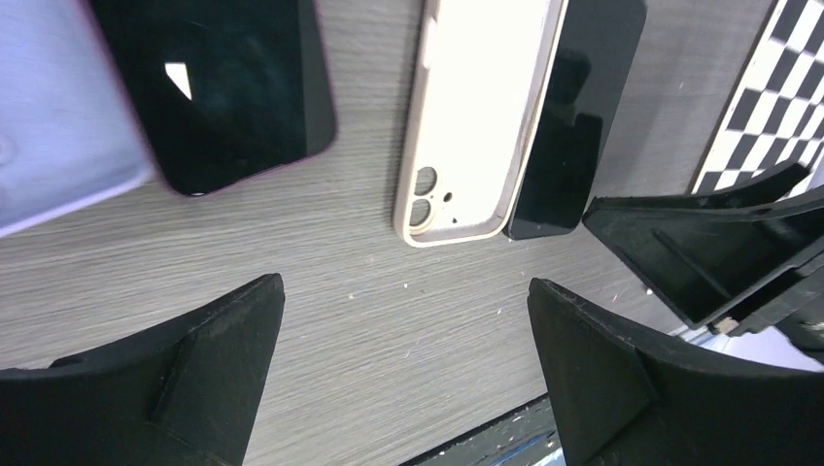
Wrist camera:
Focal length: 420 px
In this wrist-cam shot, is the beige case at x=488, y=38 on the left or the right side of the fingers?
Right

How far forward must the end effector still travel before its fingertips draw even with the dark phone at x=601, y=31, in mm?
154 millimetres

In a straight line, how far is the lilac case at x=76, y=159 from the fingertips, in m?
0.118 metres

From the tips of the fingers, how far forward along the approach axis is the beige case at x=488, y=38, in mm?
118 millimetres

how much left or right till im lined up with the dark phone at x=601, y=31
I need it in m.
Right 0.110 metres

